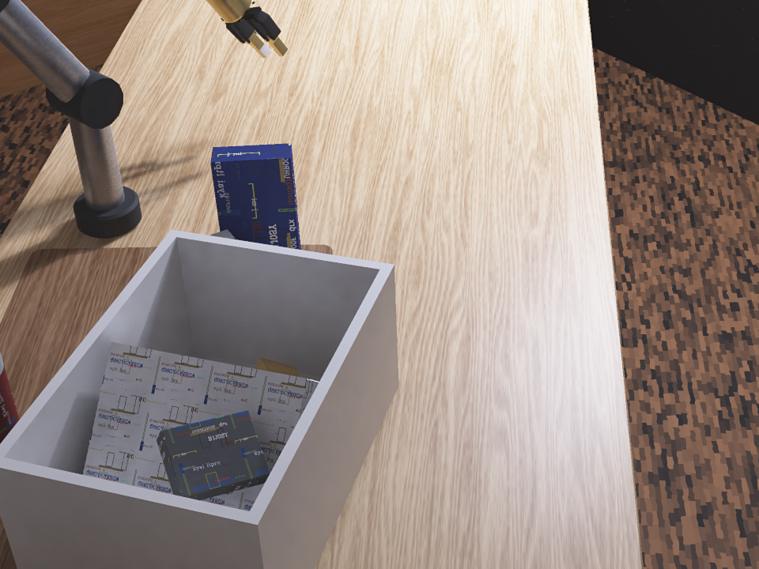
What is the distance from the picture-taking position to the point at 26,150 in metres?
3.644

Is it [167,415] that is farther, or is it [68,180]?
[68,180]

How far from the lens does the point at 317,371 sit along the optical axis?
141.9 cm

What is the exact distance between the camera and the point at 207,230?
5.515ft

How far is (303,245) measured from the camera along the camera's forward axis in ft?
5.389

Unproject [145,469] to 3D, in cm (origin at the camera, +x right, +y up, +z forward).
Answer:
(-22.7, -17.9, 119.8)

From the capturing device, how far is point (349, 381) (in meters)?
1.216

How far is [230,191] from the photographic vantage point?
1.496m

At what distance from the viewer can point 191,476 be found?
3.647ft

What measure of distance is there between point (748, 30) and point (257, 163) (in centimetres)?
241.7

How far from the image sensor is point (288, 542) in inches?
43.58

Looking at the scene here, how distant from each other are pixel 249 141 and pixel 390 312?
63.4cm

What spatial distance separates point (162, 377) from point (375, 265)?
25.6 centimetres

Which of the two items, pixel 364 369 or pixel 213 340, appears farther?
pixel 213 340

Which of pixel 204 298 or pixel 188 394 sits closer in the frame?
pixel 188 394

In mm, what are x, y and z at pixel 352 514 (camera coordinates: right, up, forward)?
(-28, -233, 1256)

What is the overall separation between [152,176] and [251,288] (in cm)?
48.9

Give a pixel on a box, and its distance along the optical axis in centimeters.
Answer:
[257, 194], 149.9 centimeters
